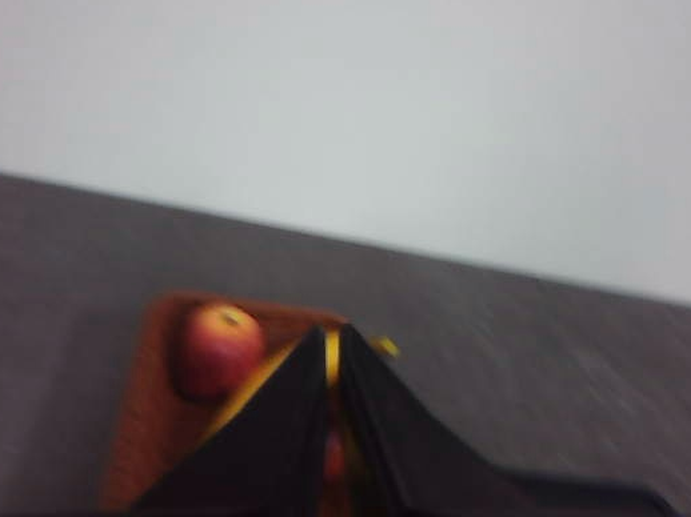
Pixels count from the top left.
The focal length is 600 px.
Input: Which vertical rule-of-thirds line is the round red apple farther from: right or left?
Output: right
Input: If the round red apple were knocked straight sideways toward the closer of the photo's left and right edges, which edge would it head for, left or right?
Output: left
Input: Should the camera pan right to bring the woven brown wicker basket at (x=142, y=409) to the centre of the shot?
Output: no
